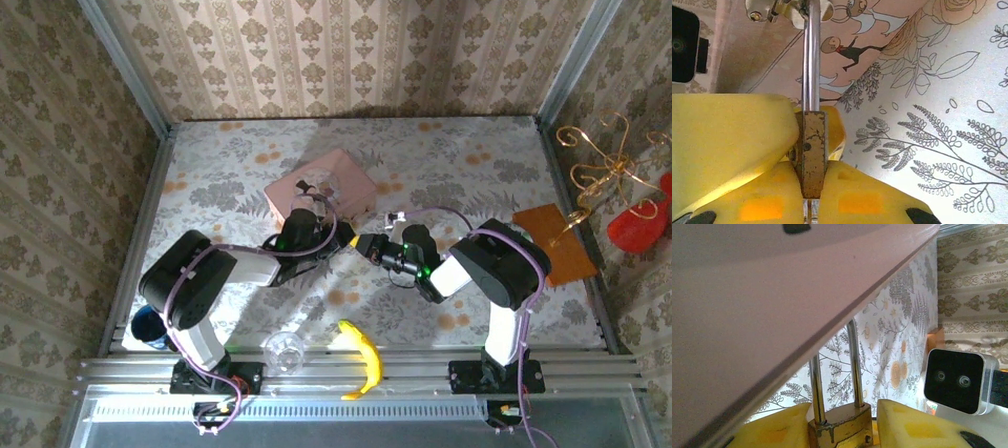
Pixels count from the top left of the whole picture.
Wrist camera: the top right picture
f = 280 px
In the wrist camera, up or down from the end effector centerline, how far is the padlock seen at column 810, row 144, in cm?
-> 1.9 centimetres up.
